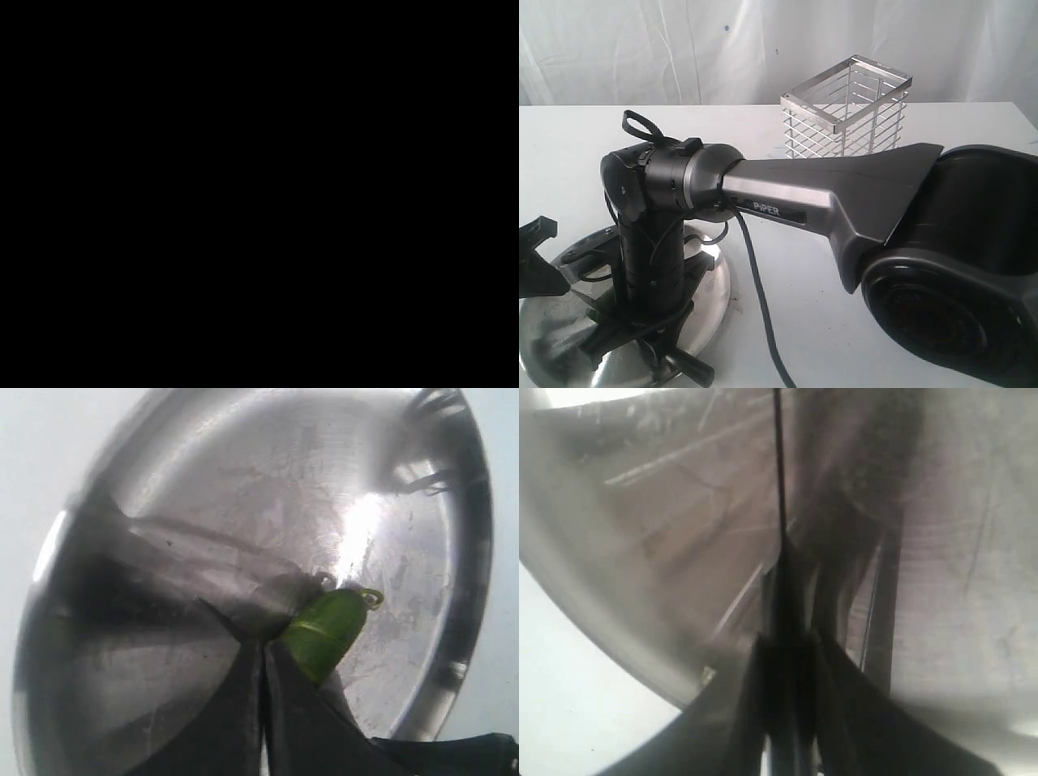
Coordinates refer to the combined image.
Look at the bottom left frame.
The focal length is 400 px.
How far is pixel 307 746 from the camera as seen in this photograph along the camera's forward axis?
67 millimetres

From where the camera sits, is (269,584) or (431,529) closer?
(269,584)

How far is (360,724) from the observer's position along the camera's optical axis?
219mm

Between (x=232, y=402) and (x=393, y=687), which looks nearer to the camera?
(x=232, y=402)

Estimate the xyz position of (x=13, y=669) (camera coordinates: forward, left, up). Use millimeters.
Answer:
(111, 68, -29)

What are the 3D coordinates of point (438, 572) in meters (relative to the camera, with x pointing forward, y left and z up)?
(0.241, -0.108, -0.005)

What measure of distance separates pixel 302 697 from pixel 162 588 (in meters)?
0.07

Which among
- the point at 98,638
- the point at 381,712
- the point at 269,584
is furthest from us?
the point at 381,712

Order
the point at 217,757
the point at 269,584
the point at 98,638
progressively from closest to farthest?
the point at 217,757
the point at 98,638
the point at 269,584

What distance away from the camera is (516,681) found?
1.168 feet

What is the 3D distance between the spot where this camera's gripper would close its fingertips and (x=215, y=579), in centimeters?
4.3

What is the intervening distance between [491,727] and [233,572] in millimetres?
311

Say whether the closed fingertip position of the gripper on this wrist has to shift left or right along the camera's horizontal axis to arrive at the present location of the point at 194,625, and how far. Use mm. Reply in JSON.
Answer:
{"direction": "left", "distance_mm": 25}

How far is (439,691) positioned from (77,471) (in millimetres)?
247

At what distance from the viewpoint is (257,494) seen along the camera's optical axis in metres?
0.15

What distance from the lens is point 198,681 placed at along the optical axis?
15.2 centimetres

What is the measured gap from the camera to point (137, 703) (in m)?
0.14

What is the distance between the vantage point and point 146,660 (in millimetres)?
138

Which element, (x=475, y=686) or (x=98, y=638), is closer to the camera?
(x=98, y=638)

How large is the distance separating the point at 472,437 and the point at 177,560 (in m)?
0.19

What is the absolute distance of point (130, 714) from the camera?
138mm

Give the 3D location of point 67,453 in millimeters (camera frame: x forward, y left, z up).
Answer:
(114, 54, 31)

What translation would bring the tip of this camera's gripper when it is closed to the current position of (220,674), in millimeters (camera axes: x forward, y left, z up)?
(38, 17, -12)

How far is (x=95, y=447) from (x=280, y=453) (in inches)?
2.74

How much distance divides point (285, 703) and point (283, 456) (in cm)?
10.4

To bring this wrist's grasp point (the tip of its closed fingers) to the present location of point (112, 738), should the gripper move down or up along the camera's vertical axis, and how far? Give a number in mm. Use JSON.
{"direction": "down", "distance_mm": 27}

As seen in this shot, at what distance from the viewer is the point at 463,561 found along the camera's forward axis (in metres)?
0.25
